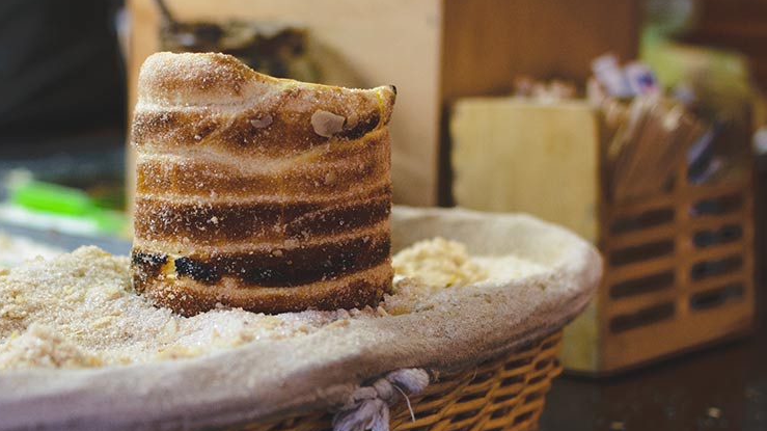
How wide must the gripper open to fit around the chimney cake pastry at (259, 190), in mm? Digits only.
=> 110
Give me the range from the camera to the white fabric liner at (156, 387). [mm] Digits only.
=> 674
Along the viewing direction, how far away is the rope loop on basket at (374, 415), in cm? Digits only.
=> 74.1
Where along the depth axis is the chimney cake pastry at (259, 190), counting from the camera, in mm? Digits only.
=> 774
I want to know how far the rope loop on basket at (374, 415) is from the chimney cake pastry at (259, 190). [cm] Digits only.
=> 10.8
